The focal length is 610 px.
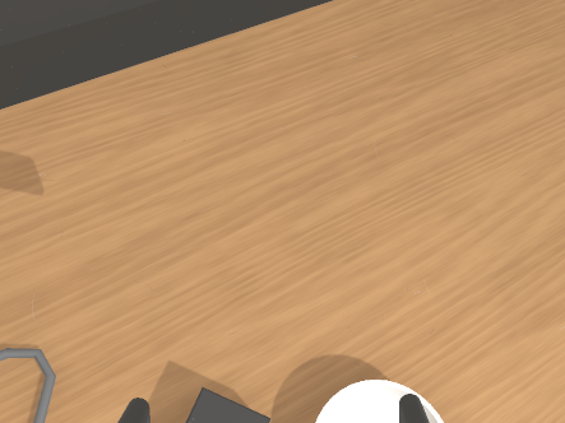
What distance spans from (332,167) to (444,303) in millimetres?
124

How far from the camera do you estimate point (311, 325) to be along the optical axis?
388 millimetres

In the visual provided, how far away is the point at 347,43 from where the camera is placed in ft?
1.672

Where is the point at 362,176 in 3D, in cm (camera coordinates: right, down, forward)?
(5.9, -2.6, 44.9)

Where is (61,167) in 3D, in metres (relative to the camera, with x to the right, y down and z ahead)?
(-0.147, -0.029, 0.410)

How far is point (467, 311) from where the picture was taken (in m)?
0.411

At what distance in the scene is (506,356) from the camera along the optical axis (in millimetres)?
401

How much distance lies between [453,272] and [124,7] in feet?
1.487

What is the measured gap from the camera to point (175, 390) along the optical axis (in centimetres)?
35.5

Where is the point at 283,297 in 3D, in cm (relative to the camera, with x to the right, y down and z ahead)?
(0.1, 5.5, 39.3)

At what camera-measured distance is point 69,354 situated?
354 mm

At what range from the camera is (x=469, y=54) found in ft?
1.735

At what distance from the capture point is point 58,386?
345 mm

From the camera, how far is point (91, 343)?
0.360 meters

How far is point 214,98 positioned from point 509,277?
0.248 m
